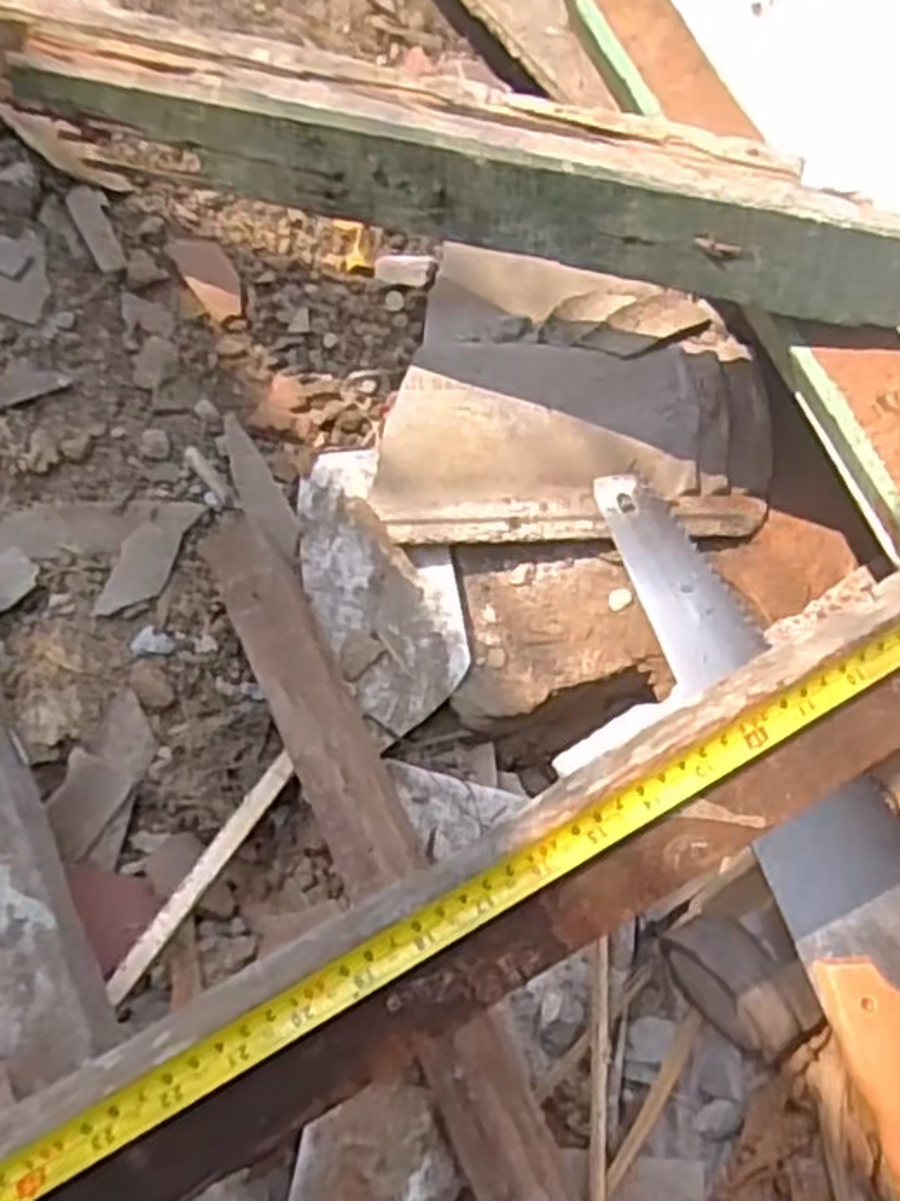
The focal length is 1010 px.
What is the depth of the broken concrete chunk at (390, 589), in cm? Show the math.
Endpoints: (321, 454), (440, 707)
Real size ≈ 19.3 cm
Size in the image = √((440 − 321)² + (707 − 454)²) = 280 px
Depth = focal length × real size / size in the image = 1010 × 19.3 / 280 = 69.6 cm
